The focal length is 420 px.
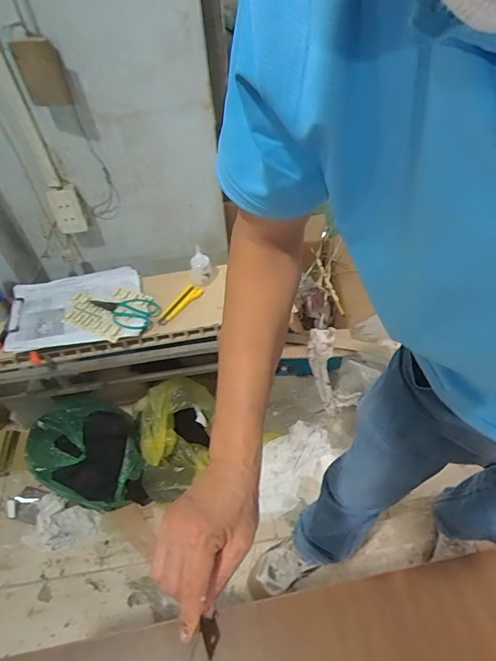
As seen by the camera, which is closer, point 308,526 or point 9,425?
point 308,526

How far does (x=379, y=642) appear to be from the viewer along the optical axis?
341 millimetres

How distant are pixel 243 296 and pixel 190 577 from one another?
0.864ft

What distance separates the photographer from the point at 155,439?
117.4cm

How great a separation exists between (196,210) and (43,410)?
2.576ft

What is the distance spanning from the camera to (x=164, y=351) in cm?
100.9

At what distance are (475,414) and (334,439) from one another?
0.860 meters

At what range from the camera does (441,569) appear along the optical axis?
376mm

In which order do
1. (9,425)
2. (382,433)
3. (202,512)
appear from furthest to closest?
1. (9,425)
2. (382,433)
3. (202,512)

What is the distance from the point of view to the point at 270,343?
43.8 centimetres

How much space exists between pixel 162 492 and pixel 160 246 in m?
0.686

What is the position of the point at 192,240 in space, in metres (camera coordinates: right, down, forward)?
(-0.153, -0.247, 1.149)

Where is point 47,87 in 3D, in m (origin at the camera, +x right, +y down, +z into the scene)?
(-0.424, -0.513, 0.886)

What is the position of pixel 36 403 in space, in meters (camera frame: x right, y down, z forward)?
(-0.652, 0.226, 1.275)

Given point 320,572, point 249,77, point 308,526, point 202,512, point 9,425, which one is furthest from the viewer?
point 9,425

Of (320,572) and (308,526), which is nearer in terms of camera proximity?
(308,526)

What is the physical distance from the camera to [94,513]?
1184 millimetres

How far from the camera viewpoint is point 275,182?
32.9cm

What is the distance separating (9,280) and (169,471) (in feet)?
2.175

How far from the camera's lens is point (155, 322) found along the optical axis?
0.989 meters

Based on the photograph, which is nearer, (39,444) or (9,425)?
(39,444)

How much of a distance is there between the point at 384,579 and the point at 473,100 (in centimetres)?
37.5

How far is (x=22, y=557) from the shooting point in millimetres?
1140
